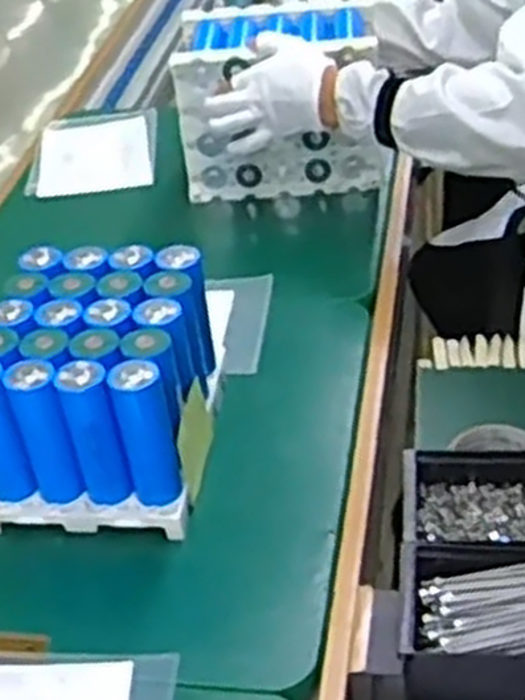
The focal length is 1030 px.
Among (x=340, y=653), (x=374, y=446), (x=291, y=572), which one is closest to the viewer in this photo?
(x=340, y=653)

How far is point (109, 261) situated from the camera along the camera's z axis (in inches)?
36.95

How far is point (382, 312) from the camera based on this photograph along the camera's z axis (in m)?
1.104

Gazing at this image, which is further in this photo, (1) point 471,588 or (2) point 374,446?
(2) point 374,446

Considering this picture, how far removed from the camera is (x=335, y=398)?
1.009 m

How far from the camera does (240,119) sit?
4.115 ft

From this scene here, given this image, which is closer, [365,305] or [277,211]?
[365,305]

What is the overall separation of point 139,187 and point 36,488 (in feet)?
2.162

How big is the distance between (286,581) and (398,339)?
367 mm

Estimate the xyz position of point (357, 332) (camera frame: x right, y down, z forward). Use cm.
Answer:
(9.9, -1.7, 108.6)

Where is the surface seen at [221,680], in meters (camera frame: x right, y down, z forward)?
(-0.030, 0.240, 0.729)

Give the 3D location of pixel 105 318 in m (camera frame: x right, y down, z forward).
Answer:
(-0.130, -0.025, 0.862)

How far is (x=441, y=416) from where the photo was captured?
997 millimetres

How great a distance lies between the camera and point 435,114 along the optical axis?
1118 mm

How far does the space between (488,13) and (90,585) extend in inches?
42.10

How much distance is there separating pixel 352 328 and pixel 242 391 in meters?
0.148

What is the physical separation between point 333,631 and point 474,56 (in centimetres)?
105.4

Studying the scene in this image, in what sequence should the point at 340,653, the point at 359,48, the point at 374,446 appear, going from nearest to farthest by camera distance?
1. the point at 340,653
2. the point at 374,446
3. the point at 359,48

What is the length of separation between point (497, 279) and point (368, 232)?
0.271 m

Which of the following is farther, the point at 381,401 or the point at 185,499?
the point at 381,401

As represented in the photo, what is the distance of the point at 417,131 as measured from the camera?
114.1 cm

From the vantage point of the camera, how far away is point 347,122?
1185 mm

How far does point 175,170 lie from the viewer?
1437 millimetres
